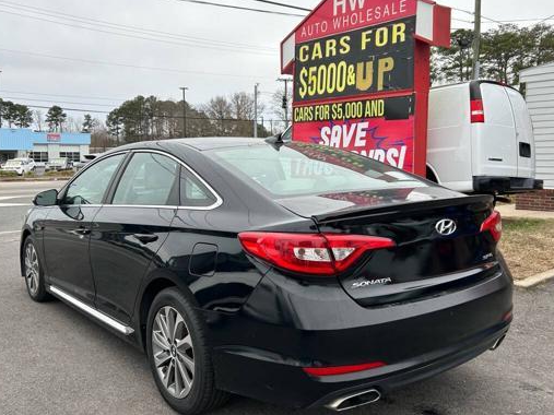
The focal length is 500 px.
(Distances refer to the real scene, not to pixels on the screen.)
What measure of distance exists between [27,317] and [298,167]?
300cm

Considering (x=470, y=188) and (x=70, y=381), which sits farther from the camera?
(x=470, y=188)

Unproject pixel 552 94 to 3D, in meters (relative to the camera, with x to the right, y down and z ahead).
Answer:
(6.13, -2.52, 11.24)

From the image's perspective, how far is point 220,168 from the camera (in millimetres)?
2825

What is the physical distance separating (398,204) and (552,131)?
10.7 m

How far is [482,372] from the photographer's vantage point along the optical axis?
10.8 feet

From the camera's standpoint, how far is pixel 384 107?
272 inches

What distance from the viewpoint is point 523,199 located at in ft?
37.4

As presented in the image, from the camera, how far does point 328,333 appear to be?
2.09 m

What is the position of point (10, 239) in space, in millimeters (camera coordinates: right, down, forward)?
(-4644, 561, 8567)

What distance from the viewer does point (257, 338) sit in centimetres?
223

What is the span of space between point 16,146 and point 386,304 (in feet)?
245

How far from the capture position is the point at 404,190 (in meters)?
2.77

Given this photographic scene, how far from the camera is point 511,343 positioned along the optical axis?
378 centimetres

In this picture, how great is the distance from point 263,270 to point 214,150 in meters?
1.17

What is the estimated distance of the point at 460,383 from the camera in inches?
123

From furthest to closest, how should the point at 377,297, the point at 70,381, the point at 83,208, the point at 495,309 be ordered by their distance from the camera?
the point at 83,208 > the point at 70,381 > the point at 495,309 > the point at 377,297

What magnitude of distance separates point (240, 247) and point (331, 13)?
6.16m

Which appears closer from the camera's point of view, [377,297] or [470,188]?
[377,297]

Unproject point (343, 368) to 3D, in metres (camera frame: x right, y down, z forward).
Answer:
(0.28, 0.68, 2.12)

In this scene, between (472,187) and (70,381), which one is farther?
(472,187)

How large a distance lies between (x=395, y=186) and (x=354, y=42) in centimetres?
486

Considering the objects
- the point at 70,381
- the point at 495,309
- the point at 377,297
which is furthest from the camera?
the point at 70,381
